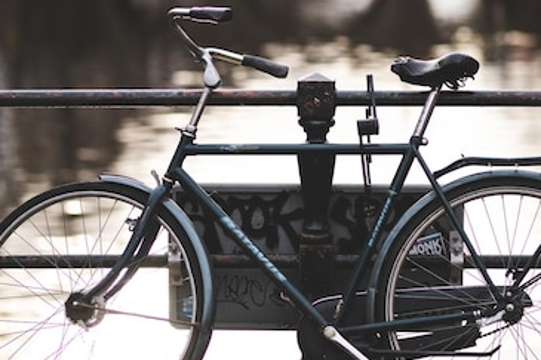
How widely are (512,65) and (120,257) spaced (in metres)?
29.0

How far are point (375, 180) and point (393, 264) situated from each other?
15509 mm

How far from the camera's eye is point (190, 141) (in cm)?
425

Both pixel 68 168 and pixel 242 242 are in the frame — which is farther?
pixel 68 168

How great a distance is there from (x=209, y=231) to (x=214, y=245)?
0.04m

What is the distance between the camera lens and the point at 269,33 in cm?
4218

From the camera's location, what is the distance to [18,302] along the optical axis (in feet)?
45.7

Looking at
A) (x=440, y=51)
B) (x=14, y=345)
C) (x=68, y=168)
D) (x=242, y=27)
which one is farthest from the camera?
(x=242, y=27)

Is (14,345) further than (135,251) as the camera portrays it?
Yes

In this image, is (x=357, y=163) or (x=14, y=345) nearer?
(x=14, y=345)

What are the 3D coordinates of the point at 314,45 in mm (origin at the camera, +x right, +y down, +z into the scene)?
(1006, -3052, 38927)

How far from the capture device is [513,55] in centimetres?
3453

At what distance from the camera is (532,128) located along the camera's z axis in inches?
950

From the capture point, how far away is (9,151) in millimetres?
22558

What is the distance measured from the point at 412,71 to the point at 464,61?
0.13 meters

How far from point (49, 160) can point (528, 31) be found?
19.4m

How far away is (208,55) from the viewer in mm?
4256

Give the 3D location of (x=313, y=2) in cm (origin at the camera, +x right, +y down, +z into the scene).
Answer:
(137, -566, 5471)

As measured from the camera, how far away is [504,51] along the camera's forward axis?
35506 mm

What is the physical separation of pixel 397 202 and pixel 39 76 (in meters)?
27.6

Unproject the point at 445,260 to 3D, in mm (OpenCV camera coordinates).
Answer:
(439, 201, 4313)

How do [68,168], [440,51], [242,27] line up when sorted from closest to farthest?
[68,168]
[440,51]
[242,27]

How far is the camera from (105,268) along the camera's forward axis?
4565 millimetres
